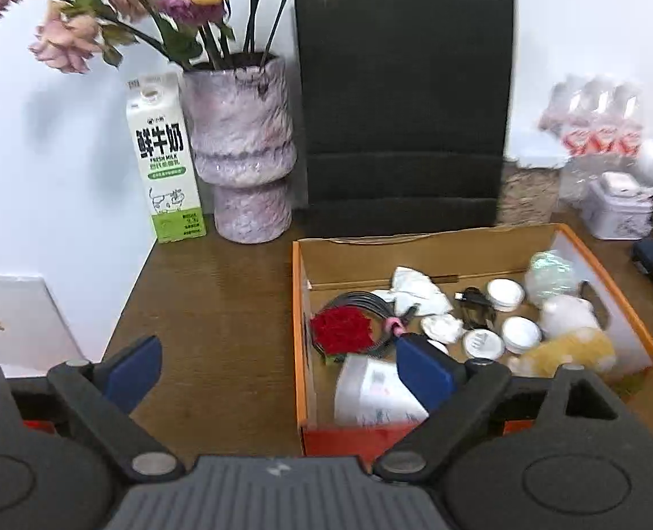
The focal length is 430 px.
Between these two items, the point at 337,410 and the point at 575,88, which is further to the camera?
the point at 575,88

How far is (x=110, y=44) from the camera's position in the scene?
1.156 ft

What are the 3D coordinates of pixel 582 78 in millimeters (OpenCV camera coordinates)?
(389, -264, 502)

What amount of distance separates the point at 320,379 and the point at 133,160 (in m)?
0.459

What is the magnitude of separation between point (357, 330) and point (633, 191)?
1.609ft

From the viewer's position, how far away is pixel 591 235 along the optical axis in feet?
1.863

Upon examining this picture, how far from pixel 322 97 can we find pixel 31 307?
0.809 meters

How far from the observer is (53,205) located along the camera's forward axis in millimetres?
652

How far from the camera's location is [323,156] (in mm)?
499

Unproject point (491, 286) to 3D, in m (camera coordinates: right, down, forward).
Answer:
(0.189, 0.026, 0.462)

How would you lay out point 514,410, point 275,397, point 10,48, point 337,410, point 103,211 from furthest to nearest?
point 103,211 → point 10,48 → point 275,397 → point 337,410 → point 514,410

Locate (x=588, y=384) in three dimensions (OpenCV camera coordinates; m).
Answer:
(0.062, 0.029, 0.083)

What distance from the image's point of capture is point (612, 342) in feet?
1.187

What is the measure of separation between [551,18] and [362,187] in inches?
15.30

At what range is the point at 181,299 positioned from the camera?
1.587 ft

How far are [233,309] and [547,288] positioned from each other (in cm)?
35.0

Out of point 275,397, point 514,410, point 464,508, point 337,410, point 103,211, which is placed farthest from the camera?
point 103,211

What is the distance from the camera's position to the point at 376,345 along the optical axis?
0.406 metres

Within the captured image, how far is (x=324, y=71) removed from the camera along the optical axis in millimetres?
438

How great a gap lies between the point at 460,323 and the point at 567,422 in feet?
1.199

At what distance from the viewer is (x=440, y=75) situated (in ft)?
1.440

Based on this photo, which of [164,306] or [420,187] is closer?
[164,306]
